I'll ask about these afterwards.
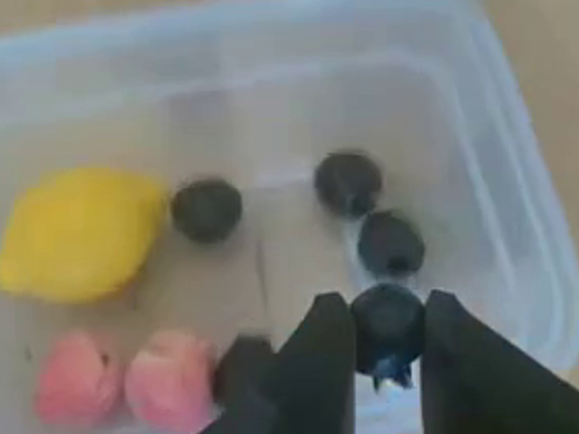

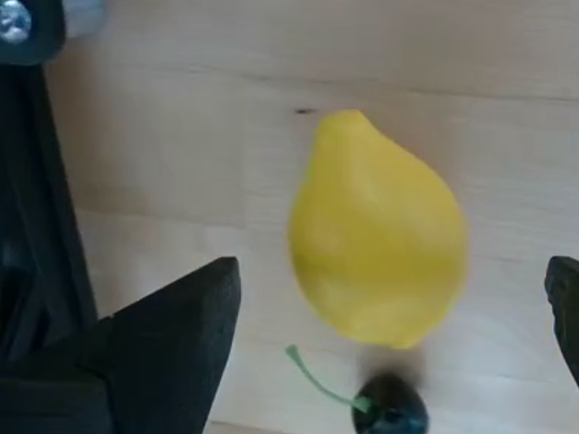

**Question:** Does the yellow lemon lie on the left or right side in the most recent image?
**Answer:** right

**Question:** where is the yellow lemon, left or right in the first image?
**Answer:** left

